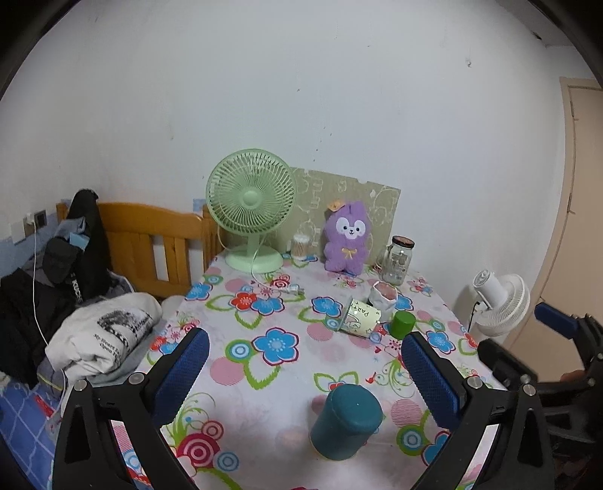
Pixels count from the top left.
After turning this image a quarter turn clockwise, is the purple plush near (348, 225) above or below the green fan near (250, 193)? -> below
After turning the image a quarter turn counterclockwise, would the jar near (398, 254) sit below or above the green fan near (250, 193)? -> above
